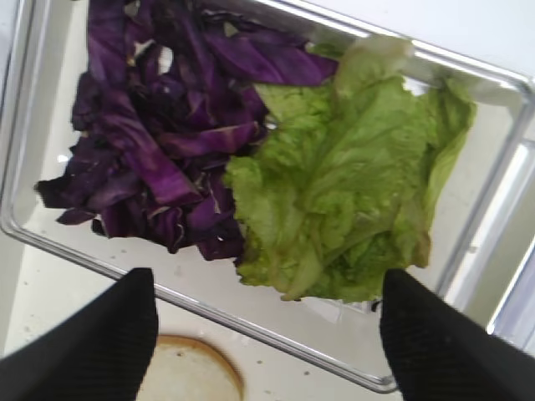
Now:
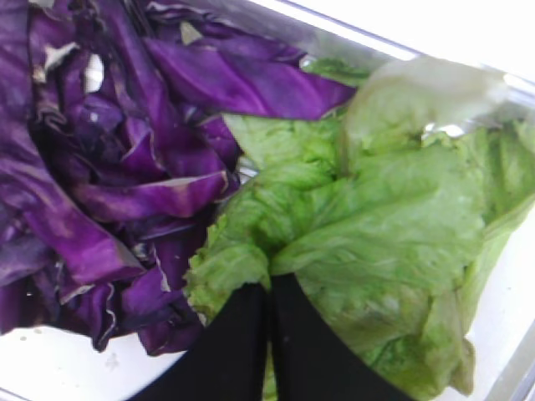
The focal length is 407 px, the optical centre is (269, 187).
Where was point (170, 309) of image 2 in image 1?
[220, 228]
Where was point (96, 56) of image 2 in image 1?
[166, 48]
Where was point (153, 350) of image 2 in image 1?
[208, 255]
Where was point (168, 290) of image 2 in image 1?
[219, 212]
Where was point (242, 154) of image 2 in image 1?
[267, 112]
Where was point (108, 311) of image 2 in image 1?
[178, 224]
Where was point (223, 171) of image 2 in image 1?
[255, 122]
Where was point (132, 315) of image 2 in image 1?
[194, 230]
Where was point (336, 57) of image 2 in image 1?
[329, 42]
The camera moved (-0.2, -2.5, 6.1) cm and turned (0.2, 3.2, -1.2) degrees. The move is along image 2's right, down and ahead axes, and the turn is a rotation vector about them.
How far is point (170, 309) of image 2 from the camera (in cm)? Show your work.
In image 1: (220, 228)
Lens distortion: small
Without the rotation = (220, 228) rotated by (-0.2, -3.2, 1.2) degrees = (196, 229)
Disparity in y = 229 - 309 = -80 px
Pixels from centre = 229 - 187 = 42 px
Depth = (focal length · move down - pixels from centre · move ahead) / disparity = (407 · (-2.5) - 42 · 6.1) / (-80) = (-1017.5 - 256.2) / (-80) = -1273.7 / (-80) = 15.9 cm
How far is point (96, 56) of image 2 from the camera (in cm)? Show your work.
In image 1: (166, 48)
Lens distortion: small
Without the rotation = (166, 48) rotated by (-0.2, -3.2, 1.2) degrees = (145, 45)
Disparity in x = 145 - 96 = 49 px
Pixels from centre = 145 - 269 = -124 px
Depth = (focal length · move right - pixels from centre · move ahead) / disparity = (407 · (-0.2) - (-124) · 6.1) / 49 = (-81.4 - (-756.4)) / 49 = 675 / 49 = 13.8 cm
